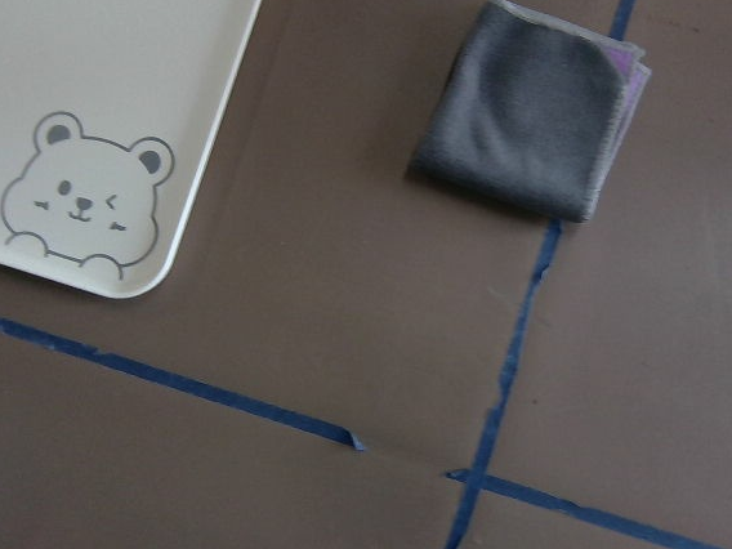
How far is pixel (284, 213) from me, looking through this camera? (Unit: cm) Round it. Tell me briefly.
I'd say 40 centimeters.
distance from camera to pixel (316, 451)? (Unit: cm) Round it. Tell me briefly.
I'd estimate 39 centimeters.
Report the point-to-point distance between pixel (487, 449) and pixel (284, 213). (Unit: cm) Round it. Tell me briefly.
20 centimeters
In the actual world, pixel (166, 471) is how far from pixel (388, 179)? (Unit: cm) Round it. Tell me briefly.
approx 24 centimeters
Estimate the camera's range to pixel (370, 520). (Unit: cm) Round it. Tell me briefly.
The camera is 38 centimeters from pixel (370, 520).
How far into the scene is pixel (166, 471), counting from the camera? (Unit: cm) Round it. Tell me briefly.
Somewhere near 40 centimeters.
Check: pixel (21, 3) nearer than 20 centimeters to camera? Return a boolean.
False
